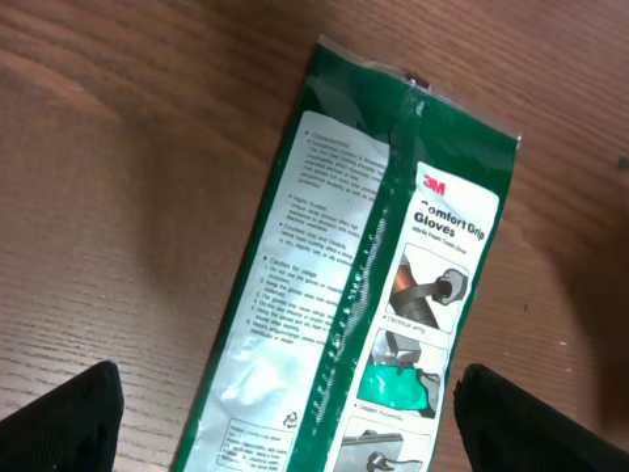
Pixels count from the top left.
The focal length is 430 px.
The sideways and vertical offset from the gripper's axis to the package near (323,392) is 1.9 centimetres right and 9.4 centimetres down.
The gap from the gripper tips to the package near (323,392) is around 13.1 centimetres.
